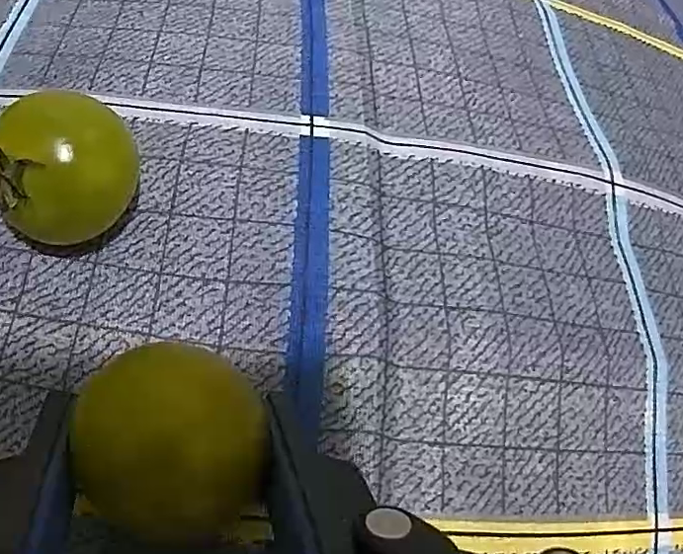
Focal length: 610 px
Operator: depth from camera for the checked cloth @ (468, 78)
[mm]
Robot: Roughly 203 millimeters
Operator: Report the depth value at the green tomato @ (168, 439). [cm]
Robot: Roughly 9.1 centimeters
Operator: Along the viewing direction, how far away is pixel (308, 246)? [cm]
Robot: Roughly 15.3 centimeters
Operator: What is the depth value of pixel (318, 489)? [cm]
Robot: Roughly 9.1 centimeters
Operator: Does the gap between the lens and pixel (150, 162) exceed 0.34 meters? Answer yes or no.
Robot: No
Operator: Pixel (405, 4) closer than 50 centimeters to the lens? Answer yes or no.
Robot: Yes
